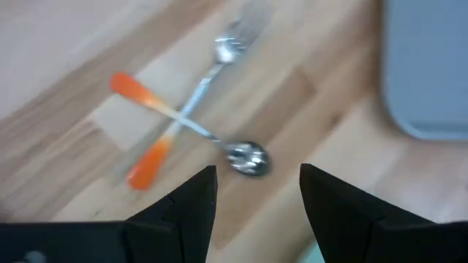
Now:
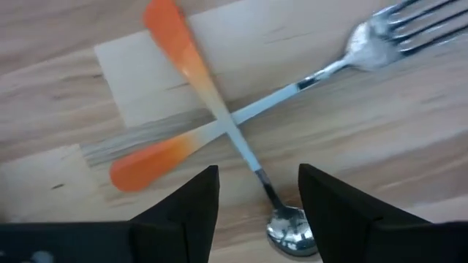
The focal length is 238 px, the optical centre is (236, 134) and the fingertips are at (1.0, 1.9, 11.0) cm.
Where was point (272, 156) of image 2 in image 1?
[214, 125]
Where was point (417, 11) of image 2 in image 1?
[240, 29]
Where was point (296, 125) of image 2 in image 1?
[217, 103]
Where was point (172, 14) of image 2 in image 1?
[126, 78]
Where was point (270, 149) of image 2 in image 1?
[211, 122]
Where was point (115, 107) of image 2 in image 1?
[113, 143]
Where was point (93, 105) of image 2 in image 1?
[99, 149]
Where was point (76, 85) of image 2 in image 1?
[84, 143]
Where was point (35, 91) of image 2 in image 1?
[59, 159]
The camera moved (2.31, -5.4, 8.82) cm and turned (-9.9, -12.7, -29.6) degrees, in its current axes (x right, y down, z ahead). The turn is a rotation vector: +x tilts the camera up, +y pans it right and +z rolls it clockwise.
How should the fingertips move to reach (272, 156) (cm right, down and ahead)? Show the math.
In image 1: (214, 125)
Lens distortion: small
Corrected for the turn = (214, 125) rotated by (9.9, 12.7, 29.6) degrees = (283, 88)
Disparity in y = 88 - 156 = -68 px
Pixels from centre = 88 - 134 = -46 px
Depth = (focal length · move down - pixels from centre · move ahead) / disparity = (238 · (-5.4) - (-46) · 8.82) / (-68) = (-1285.2 - (-405.72)) / (-68) = -879.48 / (-68) = 12.9 cm
Right of the camera = (x - centre x) · depth / focal length = (272 - 236) · 12.9 / 238 = 2.0 cm
Down from the camera = (y - centre y) · depth / focal length = (156 - 134) · 12.9 / 238 = 1.2 cm
Offset = (right, down, depth) - fingertips = (2.0, 1.2, 12.9) - (1.0, 1.9, 11.0) = (1.0, -0.7, 1.9) cm
Is that point where the fingertips would close? no
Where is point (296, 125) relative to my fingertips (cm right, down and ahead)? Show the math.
In image 1: (217, 103)
Lens distortion: small
Corrected for the turn = (217, 103) rotated by (9.9, 12.7, 29.6) degrees = (298, 69)
Disparity in y = 69 - 125 = -56 px
Pixels from centre = 69 - 134 = -65 px
Depth = (focal length · move down - pixels from centre · move ahead) / disparity = (238 · (-5.4) - (-65) · 8.82) / (-56) = (-1285.2 - (-573.3)) / (-56) = -711.9 / (-56) = 12.7 cm
Right of the camera = (x - centre x) · depth / focal length = (296 - 236) · 12.7 / 238 = 3.2 cm
Down from the camera = (y - centre y) · depth / focal length = (125 - 134) · 12.7 / 238 = -0.5 cm
Offset = (right, down, depth) - fingertips = (3.2, -0.5, 12.7) - (1.0, 1.9, 11.0) = (2.2, -2.4, 1.7) cm
Is that point where the fingertips would close? no
